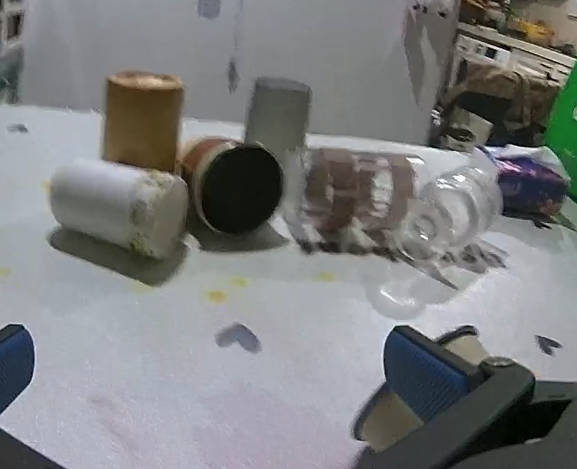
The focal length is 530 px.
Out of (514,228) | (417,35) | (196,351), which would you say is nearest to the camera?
(196,351)

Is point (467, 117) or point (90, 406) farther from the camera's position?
point (467, 117)

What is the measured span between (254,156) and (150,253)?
0.119m

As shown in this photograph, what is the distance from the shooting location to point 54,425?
0.771 ft

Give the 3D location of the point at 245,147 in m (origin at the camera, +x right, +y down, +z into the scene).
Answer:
(-0.034, -0.070, 0.424)

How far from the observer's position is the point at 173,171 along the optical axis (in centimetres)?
44.5

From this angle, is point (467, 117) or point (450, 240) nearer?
point (450, 240)

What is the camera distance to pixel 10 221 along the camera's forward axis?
39.5cm

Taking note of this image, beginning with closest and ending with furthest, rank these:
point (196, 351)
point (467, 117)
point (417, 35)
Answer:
point (196, 351) → point (417, 35) → point (467, 117)

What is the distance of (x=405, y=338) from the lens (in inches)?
5.26

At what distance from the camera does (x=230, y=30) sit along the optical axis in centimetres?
122.1

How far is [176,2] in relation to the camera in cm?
116.3

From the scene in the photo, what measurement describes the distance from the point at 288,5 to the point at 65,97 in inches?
23.68

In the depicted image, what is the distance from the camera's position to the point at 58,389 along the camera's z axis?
258 mm

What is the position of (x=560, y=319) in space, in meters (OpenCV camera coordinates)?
(0.240, 0.075, 0.418)

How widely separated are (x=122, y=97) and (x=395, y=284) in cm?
26.6

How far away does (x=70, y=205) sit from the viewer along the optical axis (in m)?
0.372

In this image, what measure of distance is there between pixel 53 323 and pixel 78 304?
1.04 inches

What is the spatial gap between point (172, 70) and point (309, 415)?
3.675 ft

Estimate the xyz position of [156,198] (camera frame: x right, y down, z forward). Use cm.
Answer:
(-9.1, -2.5, 36.1)

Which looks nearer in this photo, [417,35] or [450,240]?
[450,240]

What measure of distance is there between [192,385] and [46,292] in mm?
125

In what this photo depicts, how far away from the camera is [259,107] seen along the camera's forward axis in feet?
1.684
